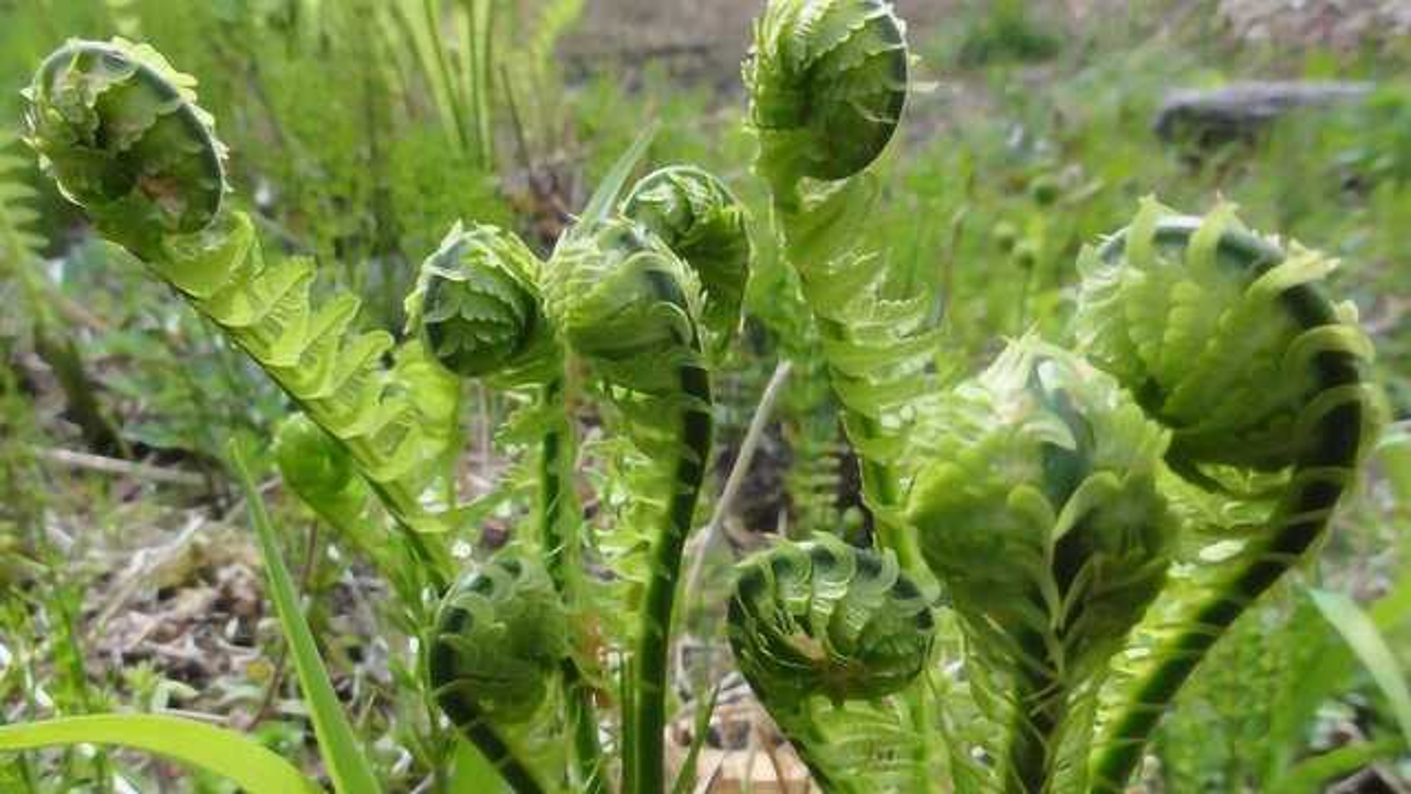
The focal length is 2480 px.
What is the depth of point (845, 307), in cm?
50.1
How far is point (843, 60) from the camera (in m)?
0.46
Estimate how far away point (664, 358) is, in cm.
46.6
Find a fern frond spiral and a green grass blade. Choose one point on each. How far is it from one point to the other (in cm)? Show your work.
Fern frond spiral: pixel (225, 265), depth ≈ 50.5 cm
Green grass blade: pixel (618, 177), depth ≈ 58.9 cm
Gap in the image plane ≈ 8.1 cm
Depth gap = 58.9 - 50.5 = 8.4 cm
Straight-line distance = √(gap in the image plane² + depth gap²) = √(8.1² + 8.4²) = 11.7 cm
